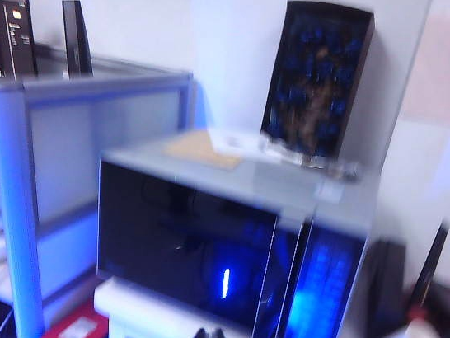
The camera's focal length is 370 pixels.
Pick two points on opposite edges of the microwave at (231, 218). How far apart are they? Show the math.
Physical size: about 28.1 cm
Opposite edges: (215, 315), (241, 161)
Size in pixels = sqrt((241 - 215)^2 + (315 - 161)^2) = 156 px
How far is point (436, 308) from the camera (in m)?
0.682
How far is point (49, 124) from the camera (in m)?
0.693
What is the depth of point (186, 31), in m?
1.152
